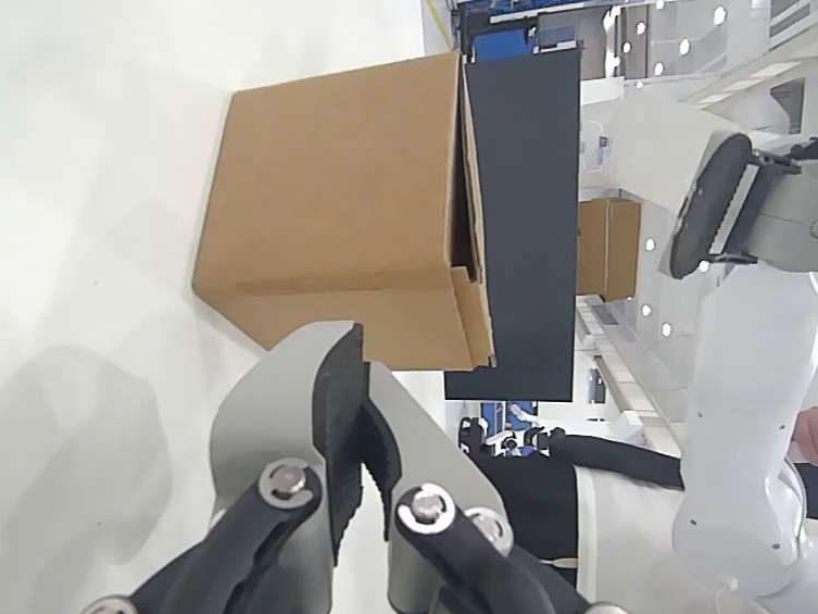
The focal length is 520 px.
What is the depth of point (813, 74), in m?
5.51
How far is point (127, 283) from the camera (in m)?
0.14
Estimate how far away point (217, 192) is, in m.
0.17
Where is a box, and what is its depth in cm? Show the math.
Location: (608, 223)
Edges: (607, 300), (610, 198)
Size in the image = √((610 - 607)² + (300 - 198)²) = 102 px
Physical size ≈ 22.3 cm
Depth = focal length × physical size / size in the image = 520 × 22.3 / 102 = 113.7 cm
